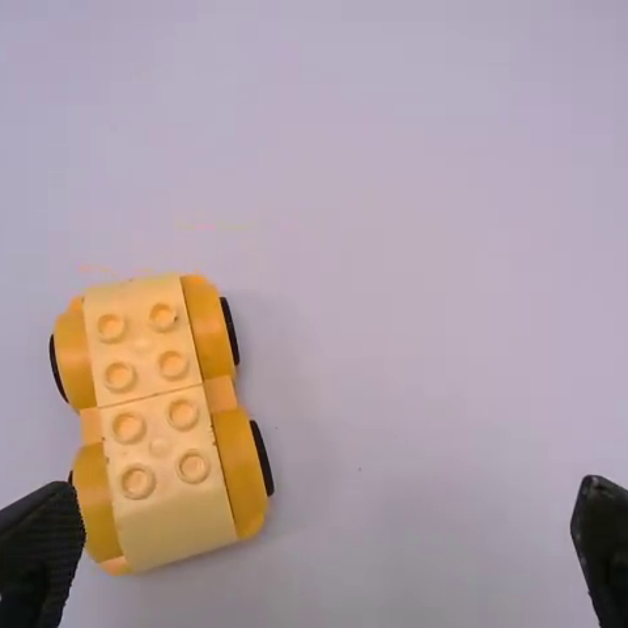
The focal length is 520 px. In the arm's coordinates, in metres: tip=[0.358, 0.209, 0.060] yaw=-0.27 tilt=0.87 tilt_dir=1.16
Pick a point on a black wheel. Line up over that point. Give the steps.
Black wheel: pixel (255, 428)
Where the gripper would land: (283, 524)
Gap right in the picture ≈ -0.012 m
Gap up in the picture ≈ 0.030 m
Picture right, in the arm's axes = (cos(yaw), sin(yaw)) = (cos(-0.27), sin(-0.27)) = (0.964, -0.267)
Picture up, in the arm's axes = (-sin(yaw), cos(yaw)) = (0.267, 0.964)
Move = gap right · picture right + gap up · picture up = -0.012 · (0.964, -0.267) + 0.030 · (0.267, 0.964) = (-0.004, 0.032) m
New position = tip + move = (0.358, 0.209) + (-0.004, 0.032) = (0.354, 0.241) m
Length of the move = √((-0.004)² + 0.032²) = 0.032 m
Already lined up (within 0.02 m)? 0.032 ≥ 0.02, so no
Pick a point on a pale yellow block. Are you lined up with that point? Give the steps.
Pale yellow block: pixel (170, 504)
Where the gripper would land: (283, 524)
Gap right in the picture ≈ -0.036 m
Gap up in the picture ≈ 0.005 m
Picture right, in the arm's axes = (cos(yaw), sin(yaw)) = (cos(-0.27), sin(-0.27)) = (0.964, -0.267)
Picture up, in the arm's axes = (-sin(yaw), cos(yaw)) = (0.267, 0.964)
Move = gap right · picture right + gap up · picture up = -0.036 · (0.964, -0.267) + 0.005 · (0.267, 0.964) = (-0.033, 0.014) m
New position = tip + move = (0.358, 0.209) + (-0.033, 0.014) = (0.325, 0.223) m
Length of the move = √((-0.033)² + 0.014²) = 0.036 m
Lined up (within 0.02 m)? 0.036 ≥ 0.02, so no
